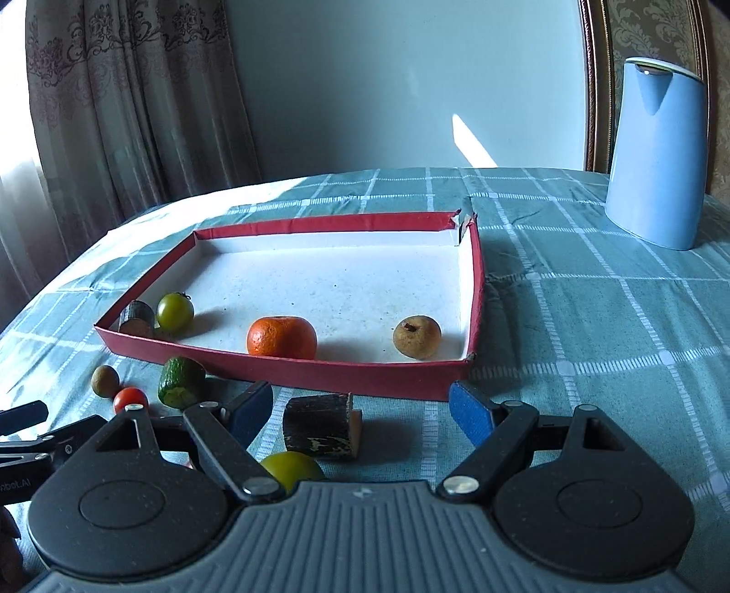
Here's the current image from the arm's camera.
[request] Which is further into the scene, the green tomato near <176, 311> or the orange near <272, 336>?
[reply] The green tomato is the more distant one.
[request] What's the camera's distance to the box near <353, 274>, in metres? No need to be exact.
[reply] Looks like 0.31 metres.
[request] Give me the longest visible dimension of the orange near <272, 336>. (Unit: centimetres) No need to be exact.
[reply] Roughly 4 centimetres.
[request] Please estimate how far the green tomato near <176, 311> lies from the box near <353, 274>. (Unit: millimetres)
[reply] About 160 millimetres apart.
